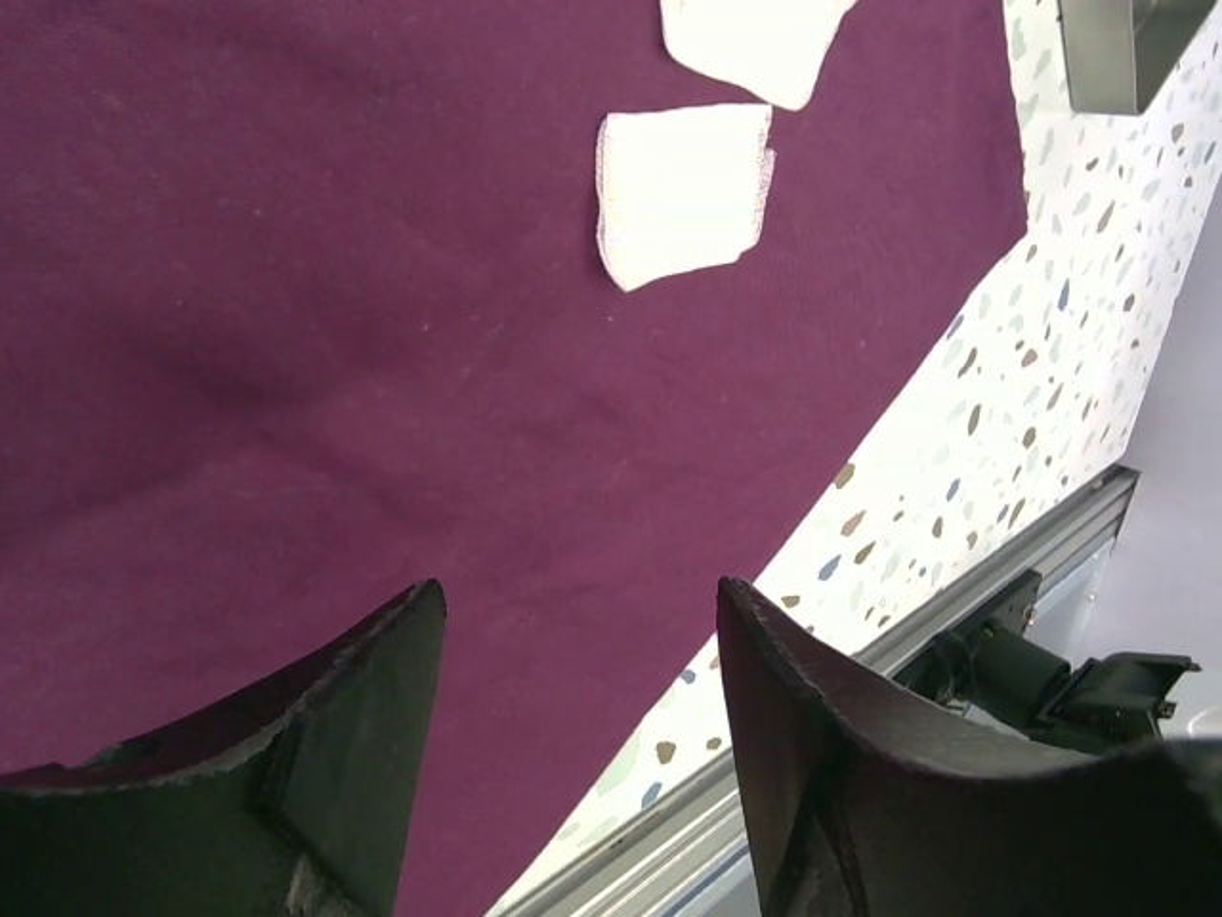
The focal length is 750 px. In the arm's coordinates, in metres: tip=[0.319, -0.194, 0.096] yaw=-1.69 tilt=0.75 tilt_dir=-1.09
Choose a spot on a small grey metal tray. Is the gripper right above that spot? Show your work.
Small grey metal tray: pixel (1127, 46)
Spot straight below the gripper: (412, 451)
Offset right in the image ~ 0.345 m
Offset up in the image ~ 0.115 m
Image right, in the arm's axes = (cos(yaw), sin(yaw)) = (cos(-1.69), sin(-1.69)) = (-0.119, -0.993)
Image up, in the arm's axes = (-sin(yaw), cos(yaw)) = (0.993, -0.119)
Move = offset right * image right + offset up * image up = 0.345 * (-0.119, -0.993) + 0.115 * (0.993, -0.119) = (0.073, -0.356) m
New position = tip + move = (0.319, -0.194) + (0.073, -0.356) = (0.392, -0.550) m
Distance to move = sqrt(0.073**2 + (-0.356)**2) = 0.363 m
Lined up (within 0.02 m)? 0.363 >= 0.02, so no
